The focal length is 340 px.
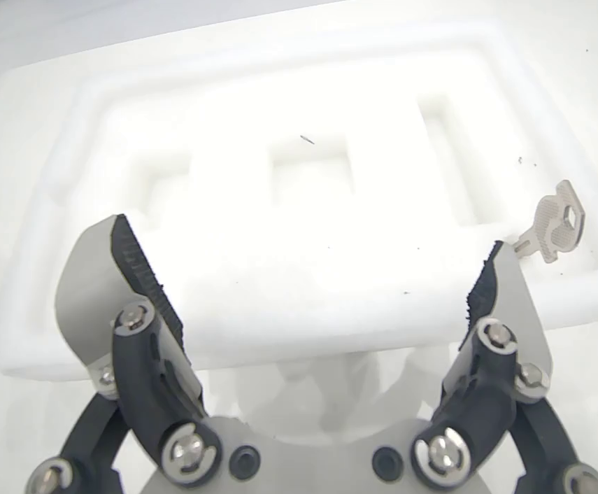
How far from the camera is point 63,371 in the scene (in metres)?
0.157

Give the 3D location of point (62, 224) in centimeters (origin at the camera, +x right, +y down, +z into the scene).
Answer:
(-13.4, -1.3, 19.2)

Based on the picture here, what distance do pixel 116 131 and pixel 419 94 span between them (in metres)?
0.197

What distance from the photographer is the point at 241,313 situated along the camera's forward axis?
153 mm

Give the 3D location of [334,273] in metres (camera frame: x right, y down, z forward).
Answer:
(0.017, 0.012, 0.156)

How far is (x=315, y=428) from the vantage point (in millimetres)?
164

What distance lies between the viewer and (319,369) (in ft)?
0.573

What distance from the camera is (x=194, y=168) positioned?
19.7cm

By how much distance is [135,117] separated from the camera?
22.2 cm

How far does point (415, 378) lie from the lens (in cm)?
16.5

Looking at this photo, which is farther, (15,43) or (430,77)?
(15,43)

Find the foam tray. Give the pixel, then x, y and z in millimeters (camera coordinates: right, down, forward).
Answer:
(33, 273), at (-140, 14, 180)

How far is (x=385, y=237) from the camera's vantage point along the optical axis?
0.527 ft

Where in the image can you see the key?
[556, 222]

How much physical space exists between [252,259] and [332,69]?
0.461ft

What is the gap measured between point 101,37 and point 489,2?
178.7 cm

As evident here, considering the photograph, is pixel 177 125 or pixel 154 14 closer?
pixel 177 125

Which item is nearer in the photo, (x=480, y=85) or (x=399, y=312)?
(x=399, y=312)

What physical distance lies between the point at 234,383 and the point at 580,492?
149mm
